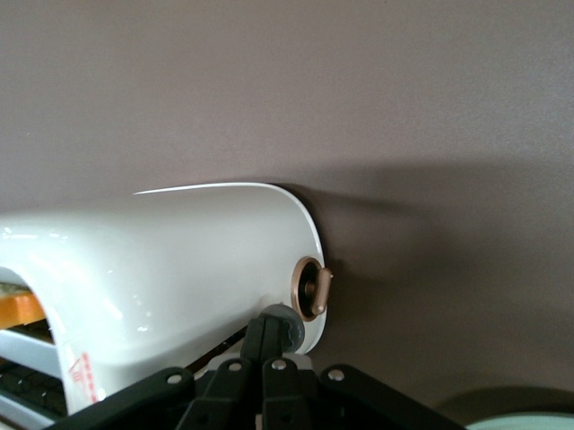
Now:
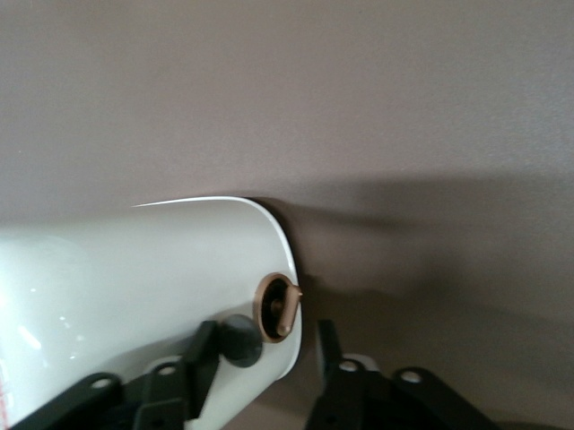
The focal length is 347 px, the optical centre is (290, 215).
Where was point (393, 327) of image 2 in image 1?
[410, 302]
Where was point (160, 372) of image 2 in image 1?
on the gripper
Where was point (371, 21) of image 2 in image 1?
[396, 11]
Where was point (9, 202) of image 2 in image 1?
[18, 185]
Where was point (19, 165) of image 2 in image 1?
[28, 148]
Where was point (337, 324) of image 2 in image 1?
[356, 301]
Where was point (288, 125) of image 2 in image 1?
[310, 112]
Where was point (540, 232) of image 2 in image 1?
[552, 214]
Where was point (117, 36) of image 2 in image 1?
[133, 19]
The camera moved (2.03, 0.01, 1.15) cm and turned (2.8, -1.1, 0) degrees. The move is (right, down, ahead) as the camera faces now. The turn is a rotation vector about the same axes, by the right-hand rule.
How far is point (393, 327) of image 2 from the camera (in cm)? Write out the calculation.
Match in image 1: (410, 302)
Lens distortion: small
Corrected for the turn = (410, 302) rotated by (-2.8, 1.1, 0) degrees = (419, 321)
Shift in x = 419 - 393 = 26 px
Pixels from centre = 419 - 290 = 129 px
Depth = (focal length * move right - pixels from centre * move ahead) / shift = (347 * 2.03 - 129 * 1.15) / 26 = (704.41 - 148.35) / 26 = 556.06 / 26 = 21.4 cm
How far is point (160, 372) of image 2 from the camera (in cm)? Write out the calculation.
Match in image 1: it moves with the camera, so can't triangulate
Depth: about 10.9 cm
